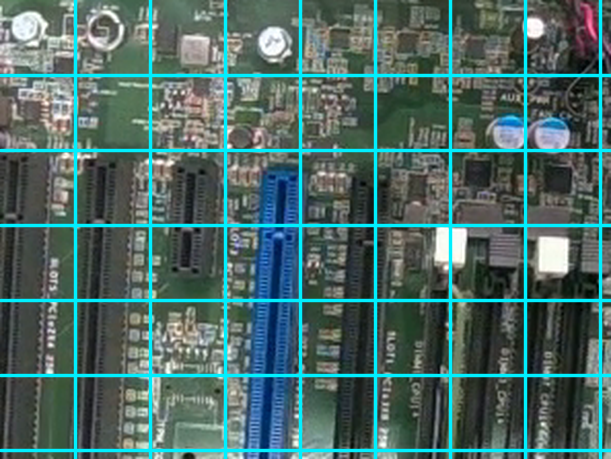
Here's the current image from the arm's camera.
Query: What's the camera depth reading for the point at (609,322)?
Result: 18.5 centimeters
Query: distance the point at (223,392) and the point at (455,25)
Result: 10.3 centimeters
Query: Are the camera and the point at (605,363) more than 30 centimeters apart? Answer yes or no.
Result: no
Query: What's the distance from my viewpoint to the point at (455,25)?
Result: 18.8 centimeters
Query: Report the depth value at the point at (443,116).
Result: 18.9 centimeters
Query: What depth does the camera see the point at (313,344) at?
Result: 19.5 centimeters
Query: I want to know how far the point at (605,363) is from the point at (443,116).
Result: 7.0 centimeters
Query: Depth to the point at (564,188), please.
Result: 18.5 centimeters
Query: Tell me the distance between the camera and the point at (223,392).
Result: 19.8 centimeters
